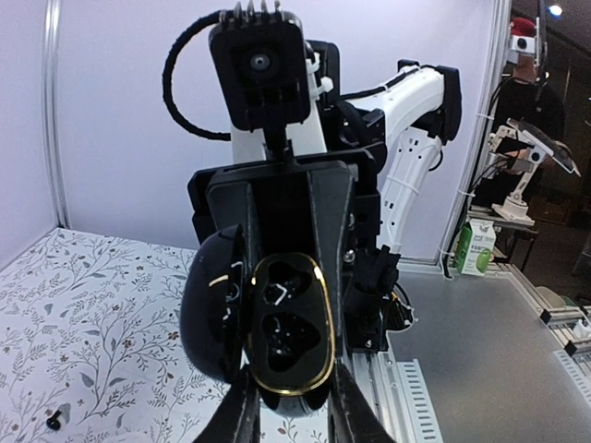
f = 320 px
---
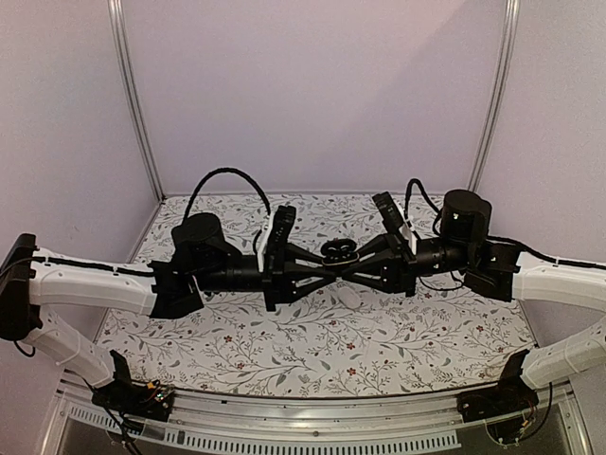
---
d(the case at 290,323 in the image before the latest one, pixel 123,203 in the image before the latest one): 76cm
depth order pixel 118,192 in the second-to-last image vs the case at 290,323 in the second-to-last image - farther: Pixel 118,192 in the second-to-last image
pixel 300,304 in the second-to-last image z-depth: 9cm
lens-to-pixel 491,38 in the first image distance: 52cm
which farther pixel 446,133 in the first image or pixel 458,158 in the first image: Pixel 458,158 in the first image
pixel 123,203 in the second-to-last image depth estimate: 71cm
